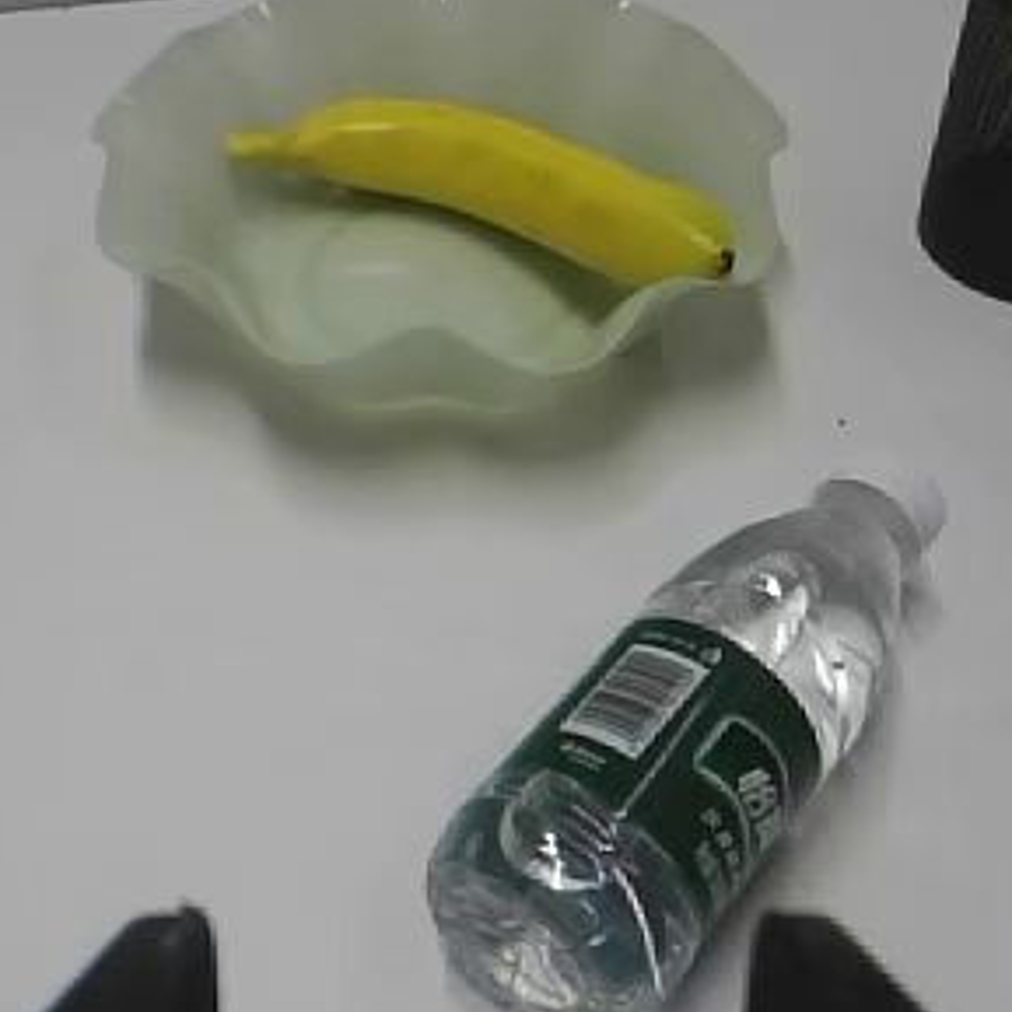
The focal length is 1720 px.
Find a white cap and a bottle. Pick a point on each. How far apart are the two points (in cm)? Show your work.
White cap: at (908, 506), depth ≈ 44.1 cm
Bottle: at (614, 838), depth ≈ 35.4 cm
Difference in the image plane ≈ 11.0 cm
Depth difference = 44.1 - 35.4 = 8.7 cm
Distance = √(difference in the image plane² + depth difference²) = √(11.0² + 8.7²) = 14.0 cm
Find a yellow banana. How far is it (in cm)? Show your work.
Pixel: (534, 183)
Edges: (476, 216), (507, 119)
Apparent size = √((507 - 476)² + (216 - 119)²) = 102 px
True size ≈ 3.2 cm
Distance = focal length · true size / apparent size = 1720 · 3.2 / 102 = 54.0 cm
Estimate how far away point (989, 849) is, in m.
0.416
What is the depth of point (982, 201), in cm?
54.4
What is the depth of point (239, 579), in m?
0.479
